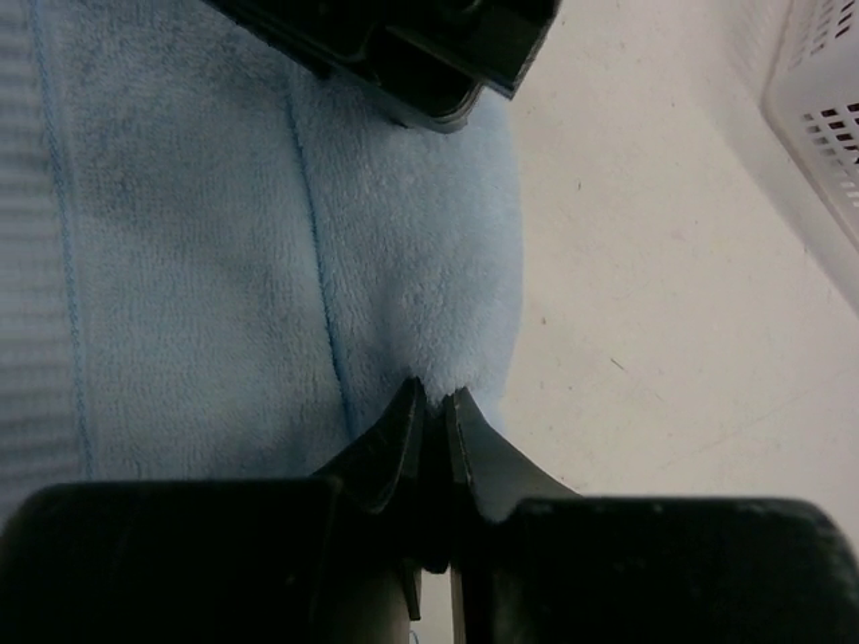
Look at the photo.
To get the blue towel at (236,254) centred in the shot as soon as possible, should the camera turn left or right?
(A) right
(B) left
B
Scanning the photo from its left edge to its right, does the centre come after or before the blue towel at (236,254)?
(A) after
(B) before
A
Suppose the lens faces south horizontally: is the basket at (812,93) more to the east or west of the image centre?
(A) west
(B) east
A
